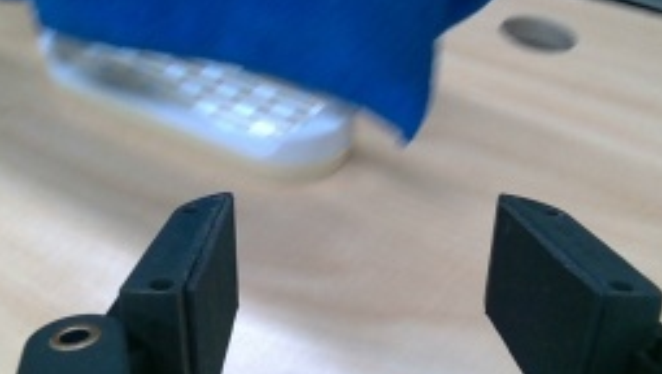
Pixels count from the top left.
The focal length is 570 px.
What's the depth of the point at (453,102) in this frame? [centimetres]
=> roughly 31.2 centimetres
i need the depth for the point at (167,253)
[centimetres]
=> roughly 8.0 centimetres
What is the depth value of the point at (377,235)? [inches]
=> roughly 9.1 inches
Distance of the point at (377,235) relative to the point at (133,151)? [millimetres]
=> roughly 118 millimetres
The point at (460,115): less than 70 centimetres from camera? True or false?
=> true
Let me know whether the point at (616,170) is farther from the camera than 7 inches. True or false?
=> true
